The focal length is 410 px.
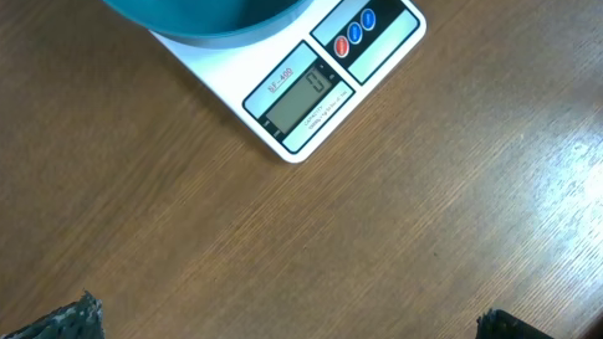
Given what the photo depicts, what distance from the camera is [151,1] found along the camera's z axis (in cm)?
28.0

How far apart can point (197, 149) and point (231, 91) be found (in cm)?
5.5

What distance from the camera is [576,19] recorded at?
329 mm

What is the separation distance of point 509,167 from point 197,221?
24.8 centimetres

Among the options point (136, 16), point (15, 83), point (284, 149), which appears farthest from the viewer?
point (15, 83)

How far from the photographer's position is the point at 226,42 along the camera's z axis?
243 millimetres

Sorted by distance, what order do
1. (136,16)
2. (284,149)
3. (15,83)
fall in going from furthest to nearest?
1. (15,83)
2. (284,149)
3. (136,16)

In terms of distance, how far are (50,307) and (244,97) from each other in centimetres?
22.2

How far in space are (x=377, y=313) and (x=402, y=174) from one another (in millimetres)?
109

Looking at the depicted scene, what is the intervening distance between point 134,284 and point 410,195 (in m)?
0.225

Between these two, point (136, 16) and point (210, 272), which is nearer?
point (136, 16)

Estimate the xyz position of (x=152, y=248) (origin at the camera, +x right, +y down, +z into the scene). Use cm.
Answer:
(-11.6, 6.2, 31.0)

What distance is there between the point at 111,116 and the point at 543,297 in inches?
14.46

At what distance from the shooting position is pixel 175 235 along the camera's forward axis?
12.23 inches

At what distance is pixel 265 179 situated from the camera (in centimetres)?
31.5

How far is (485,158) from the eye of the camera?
12.53 inches

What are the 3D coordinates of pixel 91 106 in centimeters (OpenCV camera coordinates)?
(-16.8, -5.0, 32.0)

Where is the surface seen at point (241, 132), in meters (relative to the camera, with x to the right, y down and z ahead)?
(-0.047, -0.029, 0.319)

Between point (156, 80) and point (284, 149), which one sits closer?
point (284, 149)

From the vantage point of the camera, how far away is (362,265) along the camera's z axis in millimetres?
310

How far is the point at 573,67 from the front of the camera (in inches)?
12.81

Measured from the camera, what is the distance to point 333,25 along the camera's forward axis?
305 mm
